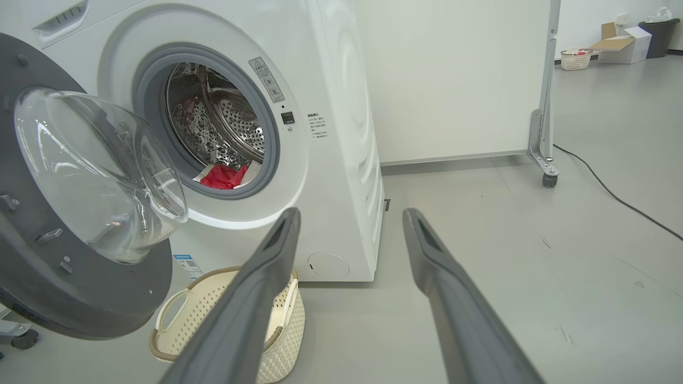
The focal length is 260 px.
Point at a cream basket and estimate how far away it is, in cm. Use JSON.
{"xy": [169, 337], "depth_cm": 50.0}
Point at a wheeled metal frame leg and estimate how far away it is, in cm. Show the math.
Position in the image: (551, 171)
Opposite edges: (531, 120), (549, 186)
Span in the image = sqrt((549 - 531)^2 + (186 - 120)^2) = 68 px
Physical span: about 24.0 cm
Distance = focal length * physical span / span in the image = 260 * 24.0 / 68 = 91.8 cm
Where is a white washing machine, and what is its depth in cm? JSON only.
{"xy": [249, 63], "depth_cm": 42.5}
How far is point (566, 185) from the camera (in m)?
0.851
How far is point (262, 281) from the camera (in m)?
0.071
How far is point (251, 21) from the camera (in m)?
0.378
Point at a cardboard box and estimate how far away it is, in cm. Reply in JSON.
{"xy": [625, 48], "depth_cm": 189.9}
